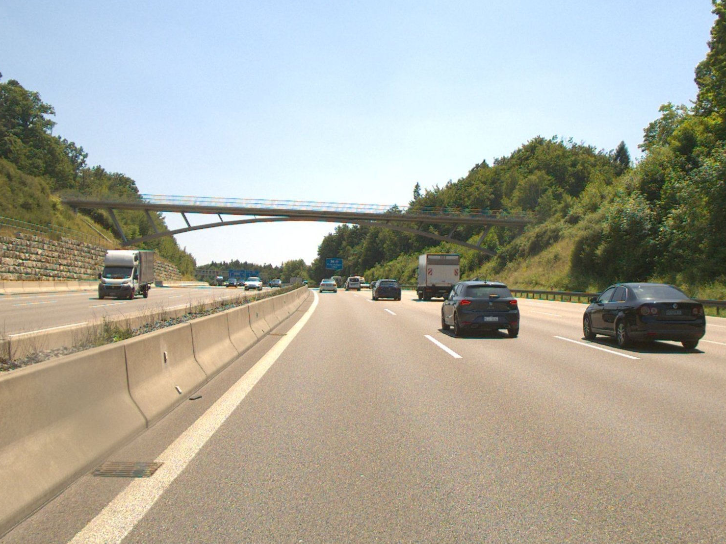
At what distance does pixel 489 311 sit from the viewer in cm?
1960

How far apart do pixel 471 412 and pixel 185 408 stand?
3.28 m

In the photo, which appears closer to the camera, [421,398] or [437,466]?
[437,466]

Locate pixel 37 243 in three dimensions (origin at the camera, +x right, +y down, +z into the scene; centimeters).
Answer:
(-3032, -251, 7409)

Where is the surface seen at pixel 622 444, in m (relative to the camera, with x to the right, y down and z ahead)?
(2.41, 1.53, 7.32)

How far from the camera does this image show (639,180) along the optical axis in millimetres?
65213

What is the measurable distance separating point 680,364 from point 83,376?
1107 centimetres

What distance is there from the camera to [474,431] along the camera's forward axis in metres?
7.88

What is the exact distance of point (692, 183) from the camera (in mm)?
52376

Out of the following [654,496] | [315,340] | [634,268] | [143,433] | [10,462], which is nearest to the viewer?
[10,462]

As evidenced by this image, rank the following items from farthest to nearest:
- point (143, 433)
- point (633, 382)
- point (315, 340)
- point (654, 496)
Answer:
point (315, 340)
point (633, 382)
point (143, 433)
point (654, 496)

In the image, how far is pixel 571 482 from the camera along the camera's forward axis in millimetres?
5988

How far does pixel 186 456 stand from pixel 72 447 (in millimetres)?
1040

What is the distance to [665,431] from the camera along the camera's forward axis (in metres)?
7.97

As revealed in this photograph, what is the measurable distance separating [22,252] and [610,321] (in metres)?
62.9

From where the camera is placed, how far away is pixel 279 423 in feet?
27.3

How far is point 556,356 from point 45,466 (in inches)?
468

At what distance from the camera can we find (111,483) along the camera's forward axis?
5.77 metres

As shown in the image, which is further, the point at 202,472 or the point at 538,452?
the point at 538,452

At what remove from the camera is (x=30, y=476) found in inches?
204

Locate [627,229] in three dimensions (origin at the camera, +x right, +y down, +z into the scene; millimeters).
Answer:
(21584, -3312, 64536)

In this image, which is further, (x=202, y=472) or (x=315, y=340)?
(x=315, y=340)

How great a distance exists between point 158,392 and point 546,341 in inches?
495
